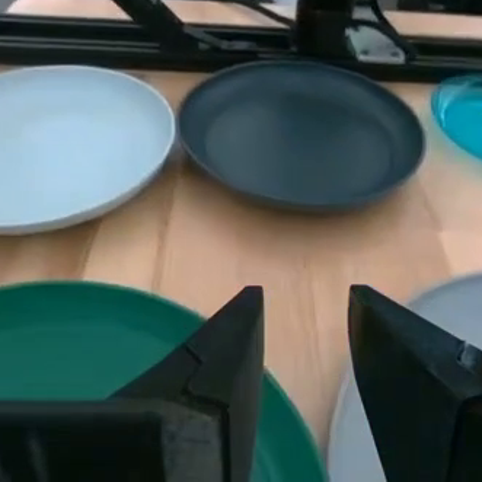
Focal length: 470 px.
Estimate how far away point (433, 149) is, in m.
0.40
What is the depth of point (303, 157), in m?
0.37
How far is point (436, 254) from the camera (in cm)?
31.6
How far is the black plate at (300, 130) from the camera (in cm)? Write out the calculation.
True size ~ 19.2 cm
Edge pixels: (182, 104), (418, 163)
Apparent size = sqrt((418 - 182)**2 + (163 - 104)**2) = 243 px
Depth = focal length * true size / apparent size = 470 * 19.2 / 243 = 37.1 cm
